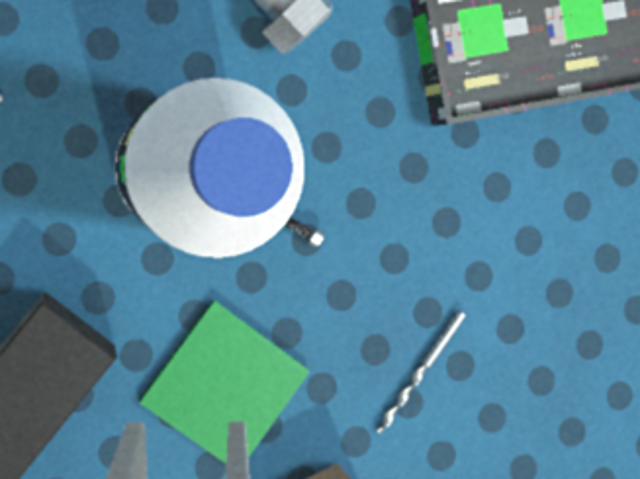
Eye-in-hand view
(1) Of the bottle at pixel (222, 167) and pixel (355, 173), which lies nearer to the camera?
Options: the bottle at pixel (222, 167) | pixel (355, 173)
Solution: the bottle at pixel (222, 167)
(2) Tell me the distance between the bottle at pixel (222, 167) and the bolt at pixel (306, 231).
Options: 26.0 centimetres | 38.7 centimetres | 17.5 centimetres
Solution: 17.5 centimetres
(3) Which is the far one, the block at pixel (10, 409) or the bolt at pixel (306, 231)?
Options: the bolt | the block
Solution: the bolt
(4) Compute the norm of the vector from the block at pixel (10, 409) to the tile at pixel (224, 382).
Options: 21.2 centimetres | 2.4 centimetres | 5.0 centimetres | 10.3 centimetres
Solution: 10.3 centimetres
